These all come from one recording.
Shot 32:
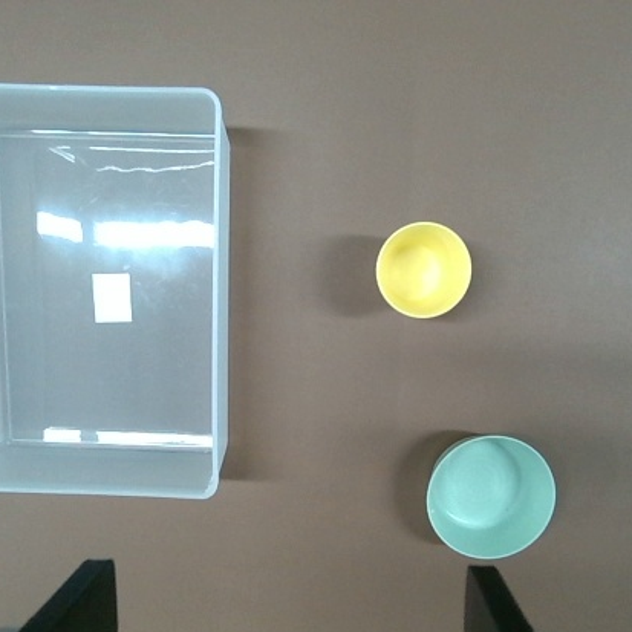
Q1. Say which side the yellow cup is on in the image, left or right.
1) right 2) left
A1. 1) right

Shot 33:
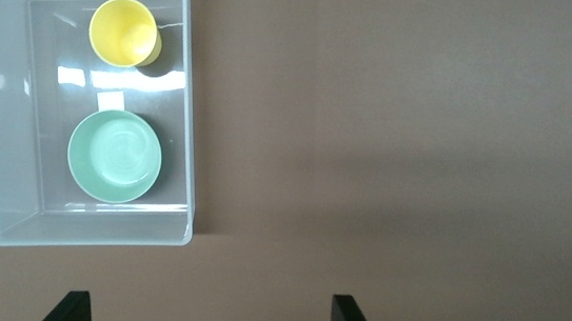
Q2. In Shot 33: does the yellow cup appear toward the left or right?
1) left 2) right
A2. 1) left

